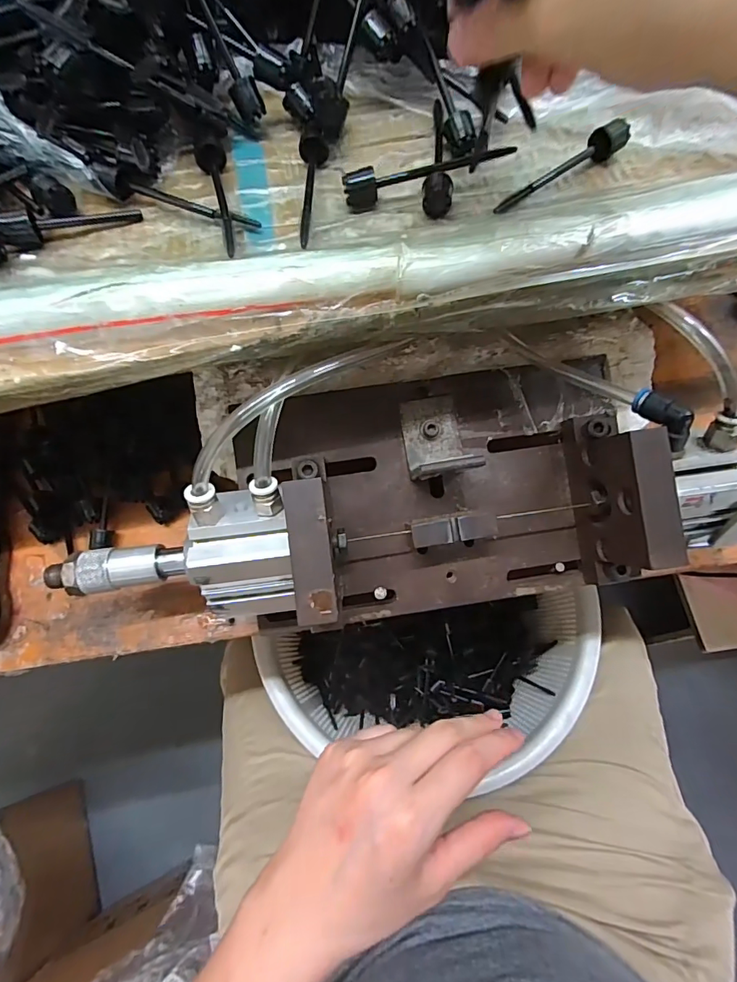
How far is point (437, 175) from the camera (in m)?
0.234
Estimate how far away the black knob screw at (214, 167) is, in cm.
22.8
